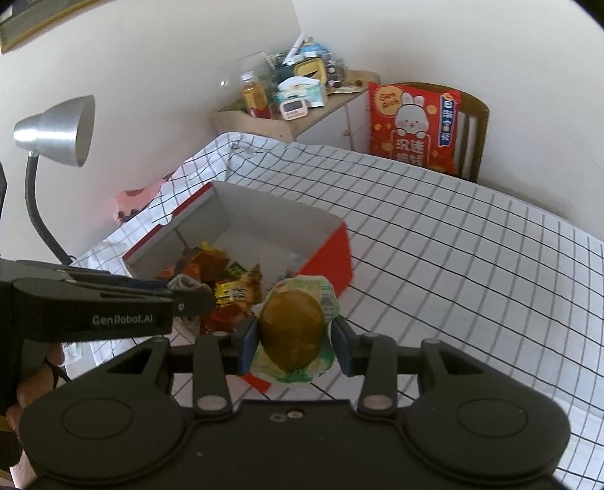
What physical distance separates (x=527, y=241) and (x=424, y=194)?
0.211 metres

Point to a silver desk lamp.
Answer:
(56, 132)

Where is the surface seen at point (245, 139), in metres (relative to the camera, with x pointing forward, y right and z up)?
(0.736, -0.147, 0.333)

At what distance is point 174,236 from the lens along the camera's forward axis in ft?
1.452

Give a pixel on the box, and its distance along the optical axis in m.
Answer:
[328,259], 0.317 m

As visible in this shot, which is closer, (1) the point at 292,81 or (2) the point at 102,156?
(2) the point at 102,156

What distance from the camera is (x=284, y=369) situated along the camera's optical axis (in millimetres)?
127

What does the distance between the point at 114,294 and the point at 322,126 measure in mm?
812

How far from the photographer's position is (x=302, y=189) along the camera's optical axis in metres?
0.565

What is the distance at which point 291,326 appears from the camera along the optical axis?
12.9 cm

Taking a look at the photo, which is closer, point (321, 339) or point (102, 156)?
point (321, 339)

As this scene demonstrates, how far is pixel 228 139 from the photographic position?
0.721 metres

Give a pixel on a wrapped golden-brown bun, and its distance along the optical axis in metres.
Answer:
(292,328), 0.128 metres

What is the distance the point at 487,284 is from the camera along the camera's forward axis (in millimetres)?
328

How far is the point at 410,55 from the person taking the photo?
0.807 m

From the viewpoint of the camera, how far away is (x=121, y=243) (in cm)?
56.4

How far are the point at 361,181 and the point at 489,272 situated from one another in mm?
306

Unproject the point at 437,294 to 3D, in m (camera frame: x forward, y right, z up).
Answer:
(0.342, 0.187, -0.051)

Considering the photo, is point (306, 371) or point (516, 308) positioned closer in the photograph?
point (306, 371)

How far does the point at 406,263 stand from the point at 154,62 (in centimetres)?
86.0
